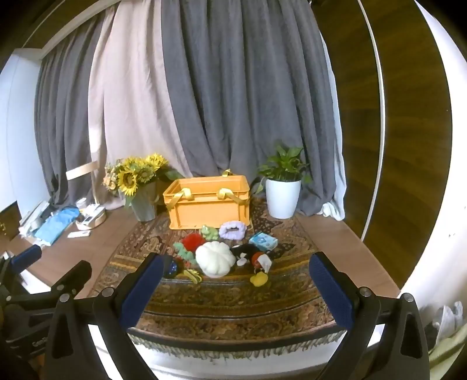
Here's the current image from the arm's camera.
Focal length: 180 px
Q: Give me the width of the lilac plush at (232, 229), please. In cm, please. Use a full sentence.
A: The estimated width of the lilac plush at (232, 229) is 8.3 centimeters.
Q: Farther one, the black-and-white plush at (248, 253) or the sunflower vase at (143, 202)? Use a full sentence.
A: When the black-and-white plush at (248, 253) and the sunflower vase at (143, 202) are compared by camera distance, the farther is the sunflower vase.
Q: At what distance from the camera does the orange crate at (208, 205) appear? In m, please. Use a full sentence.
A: From the lens, the orange crate at (208, 205) is about 0.595 meters away.
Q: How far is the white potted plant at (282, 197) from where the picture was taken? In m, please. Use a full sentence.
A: The white potted plant at (282, 197) lies at roughly 0.643 meters from the camera.
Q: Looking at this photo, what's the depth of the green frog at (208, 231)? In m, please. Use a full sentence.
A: The estimated depth of the green frog at (208, 231) from the camera is 0.557 meters.
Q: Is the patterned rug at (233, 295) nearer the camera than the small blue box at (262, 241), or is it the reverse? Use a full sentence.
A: When the patterned rug at (233, 295) and the small blue box at (262, 241) are compared by distance to the camera, the closer is the patterned rug.
